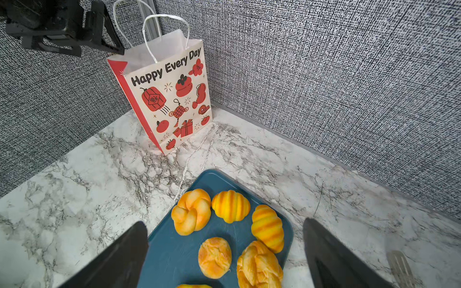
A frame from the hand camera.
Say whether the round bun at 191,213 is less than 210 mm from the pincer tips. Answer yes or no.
no
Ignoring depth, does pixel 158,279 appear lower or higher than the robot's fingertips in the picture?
lower
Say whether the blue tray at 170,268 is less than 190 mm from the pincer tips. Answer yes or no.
no
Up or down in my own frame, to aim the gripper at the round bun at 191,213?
down
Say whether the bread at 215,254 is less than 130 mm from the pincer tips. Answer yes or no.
no
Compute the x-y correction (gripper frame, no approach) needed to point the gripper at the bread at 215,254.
left 20 mm, down 244 mm
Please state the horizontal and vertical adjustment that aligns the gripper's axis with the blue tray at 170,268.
left 115 mm, down 289 mm
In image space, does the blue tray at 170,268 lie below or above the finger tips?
below
